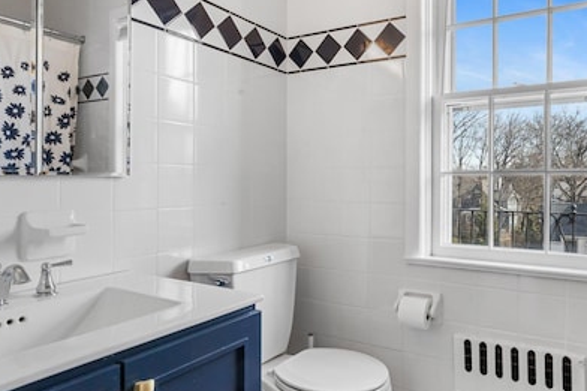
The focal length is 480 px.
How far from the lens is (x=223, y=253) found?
1988 millimetres

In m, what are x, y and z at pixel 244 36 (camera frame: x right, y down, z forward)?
(-0.20, -0.69, 2.10)

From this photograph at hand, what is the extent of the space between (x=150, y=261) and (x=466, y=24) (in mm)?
1547

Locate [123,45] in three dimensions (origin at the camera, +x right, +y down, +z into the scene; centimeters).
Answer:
(-54, -49, 164)

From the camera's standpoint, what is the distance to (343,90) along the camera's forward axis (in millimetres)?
2160

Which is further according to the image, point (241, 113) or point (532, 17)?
point (241, 113)

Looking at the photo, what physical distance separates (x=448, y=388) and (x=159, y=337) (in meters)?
1.29

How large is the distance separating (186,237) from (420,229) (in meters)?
0.93

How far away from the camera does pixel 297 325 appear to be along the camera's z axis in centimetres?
233

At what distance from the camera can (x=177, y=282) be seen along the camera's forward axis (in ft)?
5.06

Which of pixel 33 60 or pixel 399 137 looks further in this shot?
pixel 399 137

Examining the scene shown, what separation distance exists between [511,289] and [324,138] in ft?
3.44

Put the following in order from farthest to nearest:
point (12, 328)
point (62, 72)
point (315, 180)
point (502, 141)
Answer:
point (315, 180) → point (502, 141) → point (62, 72) → point (12, 328)

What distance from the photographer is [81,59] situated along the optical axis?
1.56 meters

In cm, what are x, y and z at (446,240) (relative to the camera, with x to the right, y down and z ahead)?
(66, 19, 198)

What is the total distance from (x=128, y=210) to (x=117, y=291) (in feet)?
1.09

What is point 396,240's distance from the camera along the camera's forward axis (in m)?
2.02

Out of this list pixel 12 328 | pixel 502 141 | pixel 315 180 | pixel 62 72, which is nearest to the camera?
pixel 12 328

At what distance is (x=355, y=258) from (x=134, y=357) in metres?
1.24

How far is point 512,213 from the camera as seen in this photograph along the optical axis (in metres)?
1.82

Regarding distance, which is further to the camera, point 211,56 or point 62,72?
point 211,56

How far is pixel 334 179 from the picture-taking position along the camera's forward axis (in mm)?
2202

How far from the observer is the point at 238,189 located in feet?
6.85
